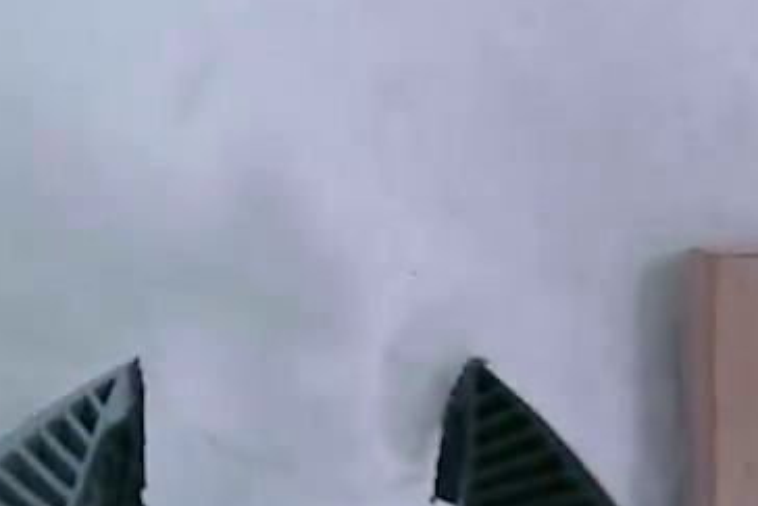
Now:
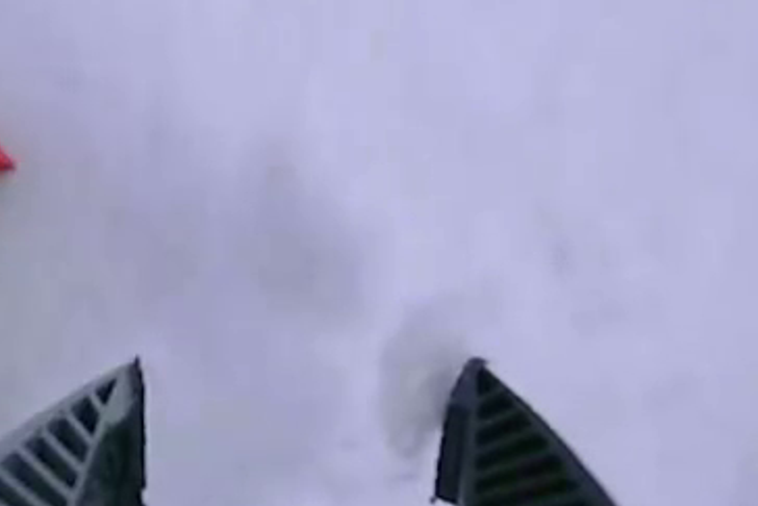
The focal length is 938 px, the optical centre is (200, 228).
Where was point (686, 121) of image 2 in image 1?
[272, 291]
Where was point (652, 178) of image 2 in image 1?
[255, 350]
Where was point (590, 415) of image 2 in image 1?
out of view
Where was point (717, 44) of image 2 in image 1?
[281, 211]
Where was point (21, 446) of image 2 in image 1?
on the gripper
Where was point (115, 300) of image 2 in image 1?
out of view
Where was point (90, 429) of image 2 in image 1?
on the gripper
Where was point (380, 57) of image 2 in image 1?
out of view
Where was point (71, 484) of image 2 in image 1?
on the gripper
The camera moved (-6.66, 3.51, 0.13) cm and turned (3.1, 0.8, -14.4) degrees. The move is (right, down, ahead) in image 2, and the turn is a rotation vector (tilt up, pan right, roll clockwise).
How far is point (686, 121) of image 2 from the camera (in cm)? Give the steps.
Match in image 1: (272, 291)
Lens distortion: small
With the camera's turn undone = (272, 291) rotated by (-3.1, -0.8, 14.4) degrees = (235, 356)
Parallax in x = 235 - 686 = -451 px
Pixels from centre = 235 - 200 = 35 px
Depth = (focal length * move right - pixels from centre * move ahead) / parallax = (938 * (-6.66) - 35 * 0.13) / (-451) = (-6247.08 - 4.55) / (-451) = -6251.63 / (-451) = 13.9 cm
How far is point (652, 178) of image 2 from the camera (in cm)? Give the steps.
Match in image 1: (255, 350)
Lens distortion: small
With the camera's turn undone = (255, 350) rotated by (-3.1, -0.8, 14.4) degrees = (204, 410)
Parallax in x = 204 - 652 = -448 px
Pixels from centre = 204 - 200 = 4 px
Depth = (focal length * move right - pixels from centre * move ahead) / parallax = (938 * (-6.66) - 4 * 0.13) / (-448) = (-6247.08 - 0.52) / (-448) = -6247.6 / (-448) = 13.9 cm
